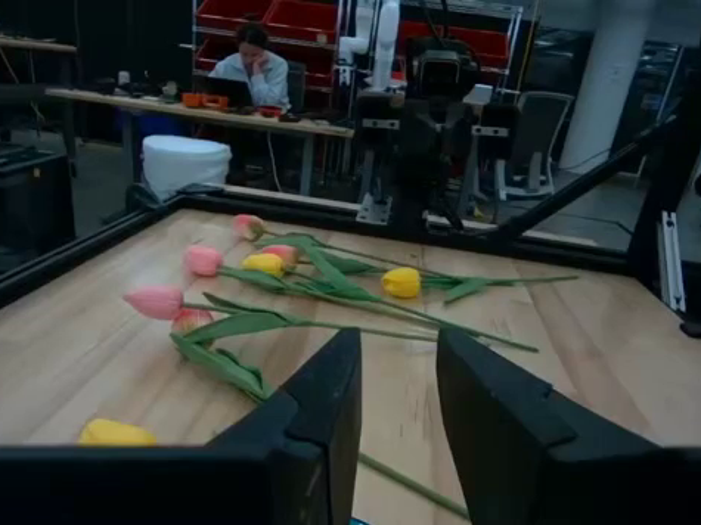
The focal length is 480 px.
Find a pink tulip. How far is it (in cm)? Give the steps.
Location: (155, 301)
Edge pixels: (129, 303), (182, 303)
Size in pixels = 182 - 129 = 53 px
Real size: about 4.6 cm
Distance from the camera = focal length * real size / size in pixels = 480 * 4.6 / 53 = 41.7 cm
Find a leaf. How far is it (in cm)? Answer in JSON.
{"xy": [472, 285], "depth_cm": 60.9}
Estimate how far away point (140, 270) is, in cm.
54.2
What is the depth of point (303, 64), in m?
3.531
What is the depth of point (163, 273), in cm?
54.1
